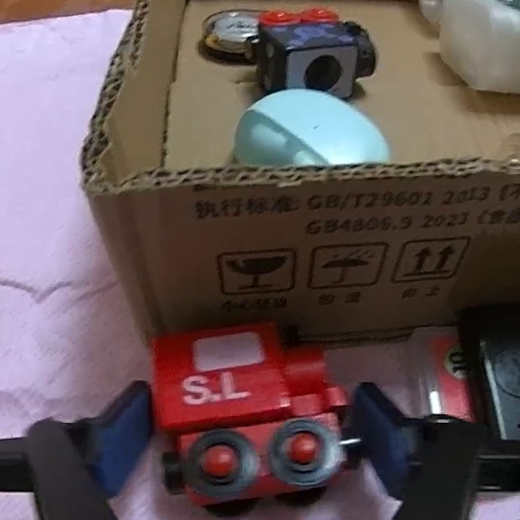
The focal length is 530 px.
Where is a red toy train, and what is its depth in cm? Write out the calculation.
Location: (247, 411)
Opposite edges: (156, 426), (347, 402)
Size in the image = sqrt((347 - 156)**2 + (426 - 402)**2) = 193 px
True size ~ 4.9 cm
Depth = focal length * true size / size in the image = 530 * 4.9 / 193 = 13.5 cm
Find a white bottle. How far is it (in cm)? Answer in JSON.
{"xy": [509, 43], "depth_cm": 20.2}
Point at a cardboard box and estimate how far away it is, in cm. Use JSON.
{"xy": [354, 253], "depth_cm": 13.5}
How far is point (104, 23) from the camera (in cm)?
30.5
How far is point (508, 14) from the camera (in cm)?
20.0
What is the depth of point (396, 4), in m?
0.31
